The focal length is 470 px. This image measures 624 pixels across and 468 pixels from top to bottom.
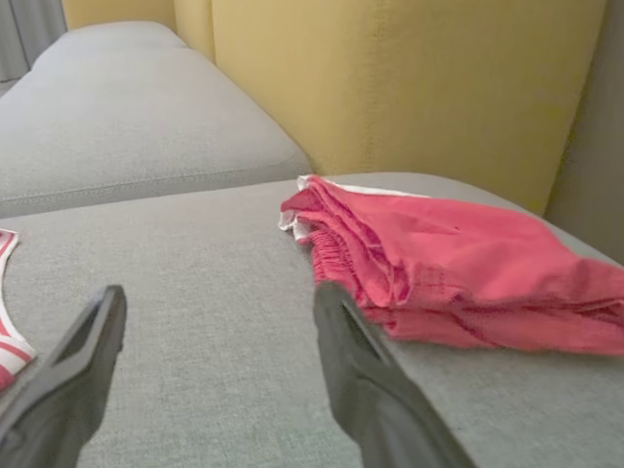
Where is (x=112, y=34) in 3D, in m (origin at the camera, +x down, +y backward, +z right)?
(-0.836, -1.874, -0.820)

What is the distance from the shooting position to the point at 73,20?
239.7 cm

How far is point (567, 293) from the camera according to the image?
250 mm

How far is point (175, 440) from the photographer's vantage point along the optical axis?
18.6 centimetres

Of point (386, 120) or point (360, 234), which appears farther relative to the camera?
point (386, 120)

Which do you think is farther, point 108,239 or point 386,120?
point 386,120

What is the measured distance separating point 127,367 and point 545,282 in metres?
0.205

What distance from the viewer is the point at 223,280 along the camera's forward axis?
0.288 metres

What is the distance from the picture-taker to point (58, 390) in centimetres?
6.9

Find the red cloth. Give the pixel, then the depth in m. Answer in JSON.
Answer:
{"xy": [462, 269], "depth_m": 0.241}

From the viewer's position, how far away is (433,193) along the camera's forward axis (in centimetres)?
45.5

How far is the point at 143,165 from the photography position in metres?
0.570

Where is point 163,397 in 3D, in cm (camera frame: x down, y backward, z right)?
(7.5, -20.4, -6.7)

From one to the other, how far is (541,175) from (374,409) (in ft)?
2.261

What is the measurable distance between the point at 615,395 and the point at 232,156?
0.472m

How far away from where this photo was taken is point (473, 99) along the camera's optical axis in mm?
601

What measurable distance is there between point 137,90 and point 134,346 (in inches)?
27.92

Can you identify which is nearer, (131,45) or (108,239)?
(108,239)
